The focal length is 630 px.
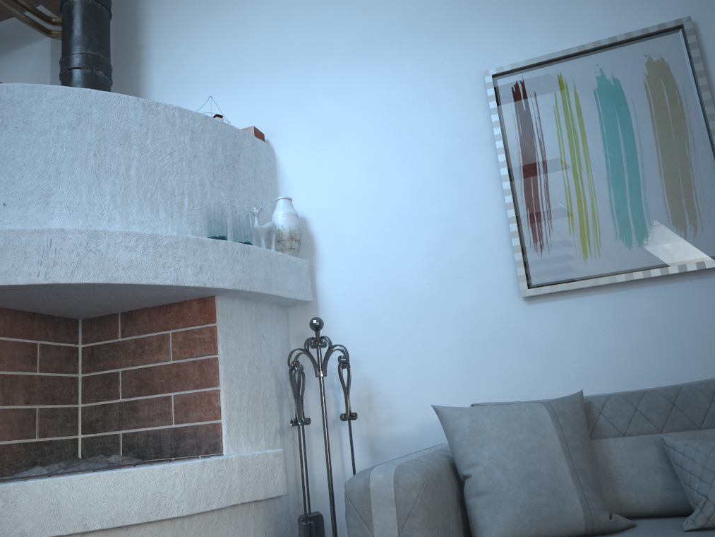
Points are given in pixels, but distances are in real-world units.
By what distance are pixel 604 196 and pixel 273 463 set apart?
6.37ft

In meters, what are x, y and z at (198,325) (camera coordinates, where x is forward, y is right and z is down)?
(2.89, -0.73, 0.26)

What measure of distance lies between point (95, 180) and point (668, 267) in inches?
99.6

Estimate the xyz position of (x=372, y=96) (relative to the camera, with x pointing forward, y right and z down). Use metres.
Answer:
(3.45, 0.08, -0.95)

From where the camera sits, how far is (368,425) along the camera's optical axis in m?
3.11

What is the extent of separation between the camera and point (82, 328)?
3.11m

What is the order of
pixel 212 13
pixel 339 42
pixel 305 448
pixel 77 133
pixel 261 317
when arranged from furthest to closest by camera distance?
1. pixel 212 13
2. pixel 339 42
3. pixel 261 317
4. pixel 305 448
5. pixel 77 133

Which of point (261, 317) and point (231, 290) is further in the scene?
point (261, 317)

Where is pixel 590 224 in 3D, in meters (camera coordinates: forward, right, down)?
(2.90, 1.08, -0.20)

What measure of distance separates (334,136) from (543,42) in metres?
1.18

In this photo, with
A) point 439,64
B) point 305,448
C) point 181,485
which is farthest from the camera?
point 439,64

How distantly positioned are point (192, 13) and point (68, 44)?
80 cm

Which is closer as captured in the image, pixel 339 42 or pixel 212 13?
pixel 339 42

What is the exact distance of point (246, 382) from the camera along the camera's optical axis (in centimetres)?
293

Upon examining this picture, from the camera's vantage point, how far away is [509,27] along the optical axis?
325 centimetres

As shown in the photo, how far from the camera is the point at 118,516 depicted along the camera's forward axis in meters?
2.30

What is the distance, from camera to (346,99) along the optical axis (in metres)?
3.50

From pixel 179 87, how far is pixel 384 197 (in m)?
1.59

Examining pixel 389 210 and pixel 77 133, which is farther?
pixel 389 210

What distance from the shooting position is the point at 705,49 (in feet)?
9.53

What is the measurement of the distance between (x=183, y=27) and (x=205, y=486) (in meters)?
2.88

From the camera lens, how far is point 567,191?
9.72ft

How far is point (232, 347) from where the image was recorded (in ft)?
9.51
